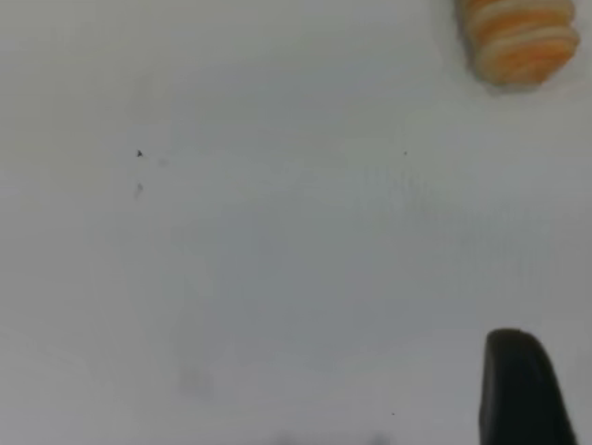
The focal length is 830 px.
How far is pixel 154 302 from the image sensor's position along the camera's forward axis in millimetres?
473

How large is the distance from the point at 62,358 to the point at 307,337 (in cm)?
13.3

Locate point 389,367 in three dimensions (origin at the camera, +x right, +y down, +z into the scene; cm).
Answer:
(5.2, 8.0, 46.0)

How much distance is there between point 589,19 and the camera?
1.674 ft

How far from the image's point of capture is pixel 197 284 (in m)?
0.476

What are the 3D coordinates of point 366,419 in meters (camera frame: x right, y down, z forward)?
(0.038, 0.107, 0.454)

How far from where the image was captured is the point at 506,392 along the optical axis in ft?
0.342

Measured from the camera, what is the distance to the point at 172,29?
51.5 cm

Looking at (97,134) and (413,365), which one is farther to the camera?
(97,134)

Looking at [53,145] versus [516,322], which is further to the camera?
[53,145]

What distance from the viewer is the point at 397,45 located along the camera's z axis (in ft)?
1.671

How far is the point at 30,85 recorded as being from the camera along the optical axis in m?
0.508

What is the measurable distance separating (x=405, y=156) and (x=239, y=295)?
0.417 feet

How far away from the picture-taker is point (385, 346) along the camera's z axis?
0.464 meters

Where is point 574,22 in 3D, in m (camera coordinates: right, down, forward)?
(0.174, -0.125, 0.510)

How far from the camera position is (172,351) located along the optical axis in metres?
0.466

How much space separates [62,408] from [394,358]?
0.180 metres

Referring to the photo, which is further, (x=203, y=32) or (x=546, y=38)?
(x=203, y=32)

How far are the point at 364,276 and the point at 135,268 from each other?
0.129 meters

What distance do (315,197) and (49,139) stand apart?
0.519 feet

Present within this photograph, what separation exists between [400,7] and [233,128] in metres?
0.130
